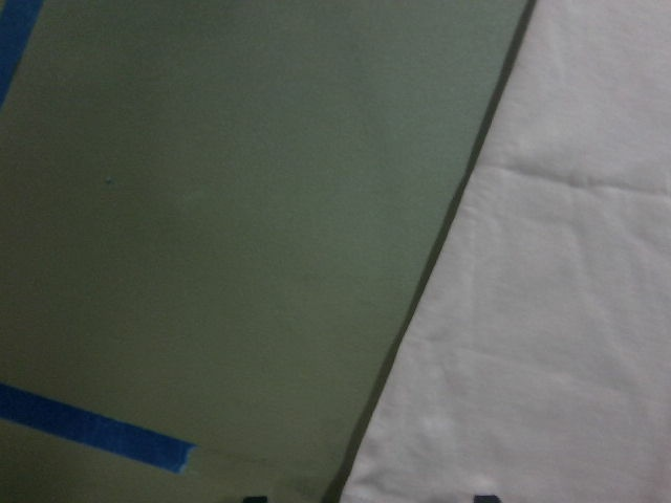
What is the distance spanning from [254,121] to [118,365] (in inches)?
3.55

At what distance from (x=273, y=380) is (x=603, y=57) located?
161 mm

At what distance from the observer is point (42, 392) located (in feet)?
0.506

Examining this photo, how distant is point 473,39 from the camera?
16.7cm

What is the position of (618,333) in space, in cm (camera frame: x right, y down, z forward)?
(10.0, 2.8, 17.2)

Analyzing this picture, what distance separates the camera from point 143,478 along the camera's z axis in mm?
157

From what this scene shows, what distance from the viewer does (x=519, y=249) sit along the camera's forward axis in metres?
0.169

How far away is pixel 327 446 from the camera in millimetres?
163

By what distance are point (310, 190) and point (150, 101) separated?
59 millimetres

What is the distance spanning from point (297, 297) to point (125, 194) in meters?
0.064

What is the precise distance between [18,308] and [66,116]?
6.3 centimetres

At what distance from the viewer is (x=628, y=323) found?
0.173 m

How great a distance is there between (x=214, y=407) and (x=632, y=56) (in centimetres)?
18.9

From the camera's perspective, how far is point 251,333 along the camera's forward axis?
160 mm

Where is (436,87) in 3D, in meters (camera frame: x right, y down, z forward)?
(0.034, -0.057, 0.166)

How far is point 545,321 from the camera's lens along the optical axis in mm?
170

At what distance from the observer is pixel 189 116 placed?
0.519ft

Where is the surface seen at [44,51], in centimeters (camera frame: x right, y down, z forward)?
(-9.2, -6.4, 15.4)
